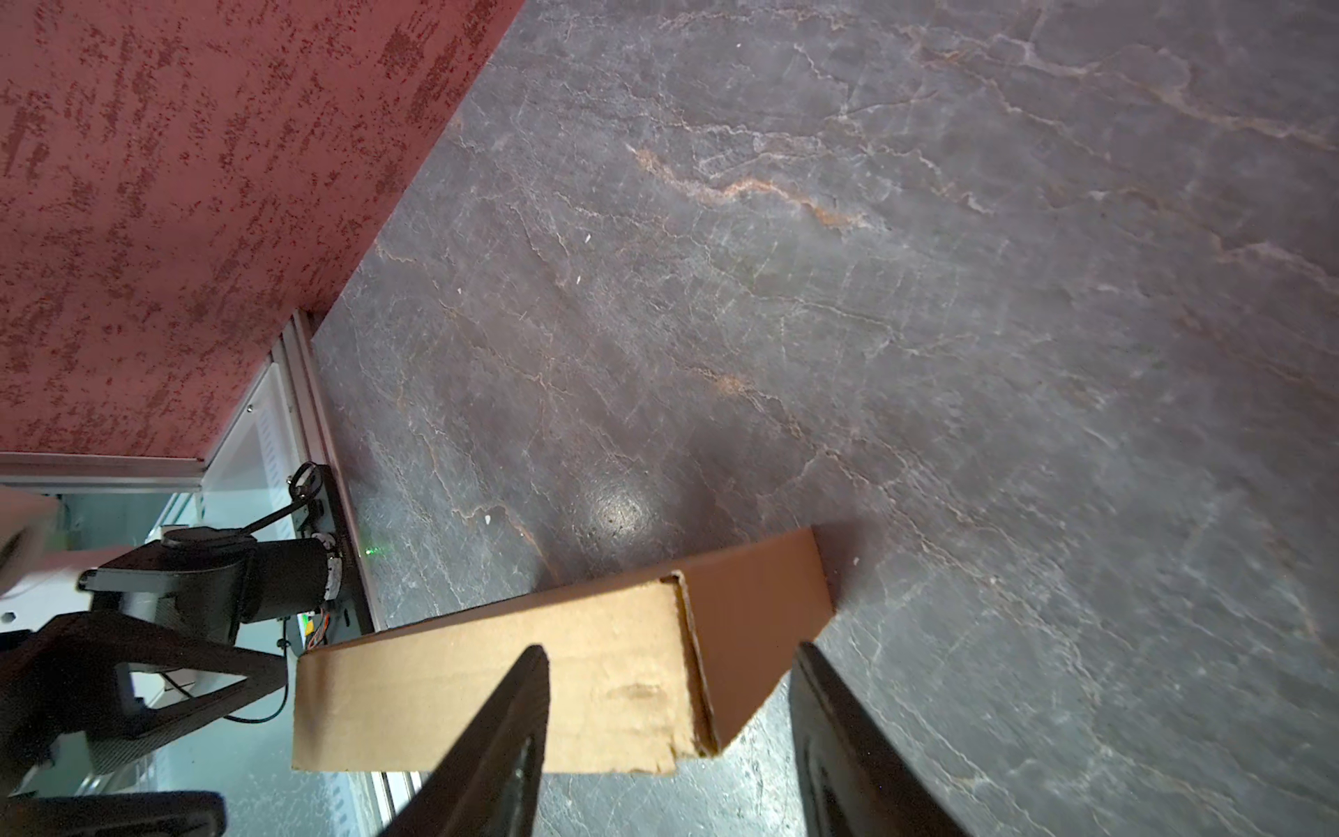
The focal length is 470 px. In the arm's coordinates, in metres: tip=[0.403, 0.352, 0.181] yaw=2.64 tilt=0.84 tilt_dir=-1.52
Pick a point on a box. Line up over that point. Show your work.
Box: at (615, 696)
Spot straight below the gripper: (729, 633)
Error right in the image ~ -0.025 m
Error up in the image ~ -0.014 m
Image right, in the arm's axes = (cos(yaw), sin(yaw)) = (cos(2.64), sin(2.64)) = (-0.877, 0.481)
Image up, in the arm's axes = (-sin(yaw), cos(yaw)) = (-0.481, -0.877)
Move = error right * image right + error up * image up = -0.025 * (-0.877, 0.481) + (-0.014) * (-0.481, -0.877) = (0.029, 0.000) m
Target = tip + move = (0.403, 0.352) + (0.029, 0.000) = (0.432, 0.352) m
Distance to move = sqrt(0.029**2 + 0.000**2) = 0.029 m
Lined up already (within 0.02 m)? 0.029 >= 0.02, so no
